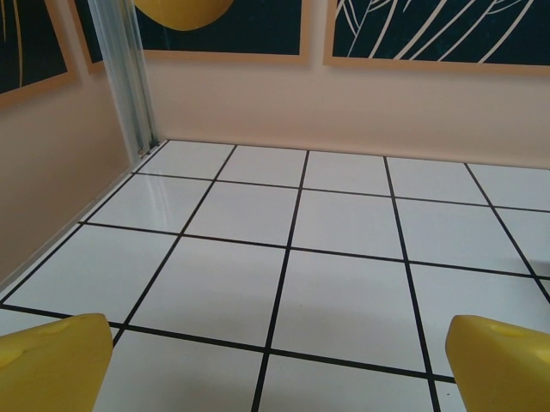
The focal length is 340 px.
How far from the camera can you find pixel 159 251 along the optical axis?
0.961 ft

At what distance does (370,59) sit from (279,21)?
0.122m

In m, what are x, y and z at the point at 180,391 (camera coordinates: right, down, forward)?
(-0.054, 0.106, 0.194)

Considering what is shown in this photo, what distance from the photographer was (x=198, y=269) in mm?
275

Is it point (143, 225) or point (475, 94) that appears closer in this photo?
point (143, 225)

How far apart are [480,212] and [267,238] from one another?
0.717 ft

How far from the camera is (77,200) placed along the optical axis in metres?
0.382

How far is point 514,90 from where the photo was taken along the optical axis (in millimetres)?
408

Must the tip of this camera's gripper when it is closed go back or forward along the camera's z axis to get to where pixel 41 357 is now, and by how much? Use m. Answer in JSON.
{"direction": "back", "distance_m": 0.025}

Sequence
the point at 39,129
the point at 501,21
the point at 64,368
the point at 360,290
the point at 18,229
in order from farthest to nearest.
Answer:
the point at 501,21, the point at 39,129, the point at 18,229, the point at 360,290, the point at 64,368

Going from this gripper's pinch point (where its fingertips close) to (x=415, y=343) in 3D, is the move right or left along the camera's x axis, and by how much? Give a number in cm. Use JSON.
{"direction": "right", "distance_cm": 9.1}

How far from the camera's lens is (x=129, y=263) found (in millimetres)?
281

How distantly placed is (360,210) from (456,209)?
0.326 feet

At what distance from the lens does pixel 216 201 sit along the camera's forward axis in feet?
1.171

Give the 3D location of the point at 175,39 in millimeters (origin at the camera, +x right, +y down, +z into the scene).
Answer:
(-130, -224, 448)

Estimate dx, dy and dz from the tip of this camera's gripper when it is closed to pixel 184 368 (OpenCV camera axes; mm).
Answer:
(-56, 64, 112)

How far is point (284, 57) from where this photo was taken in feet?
1.431

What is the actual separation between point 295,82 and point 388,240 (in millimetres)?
255

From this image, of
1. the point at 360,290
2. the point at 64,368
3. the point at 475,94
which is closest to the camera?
the point at 64,368

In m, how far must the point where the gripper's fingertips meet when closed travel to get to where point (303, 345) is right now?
0.138

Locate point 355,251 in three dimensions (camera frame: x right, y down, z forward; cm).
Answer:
(7.1, 3.8, 29.2)

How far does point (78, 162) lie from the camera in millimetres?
393

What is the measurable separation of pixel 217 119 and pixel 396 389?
0.412 m

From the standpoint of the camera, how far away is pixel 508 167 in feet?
1.371

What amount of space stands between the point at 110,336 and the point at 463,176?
41.5 cm

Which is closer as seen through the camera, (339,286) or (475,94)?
(339,286)

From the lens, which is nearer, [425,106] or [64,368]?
[64,368]
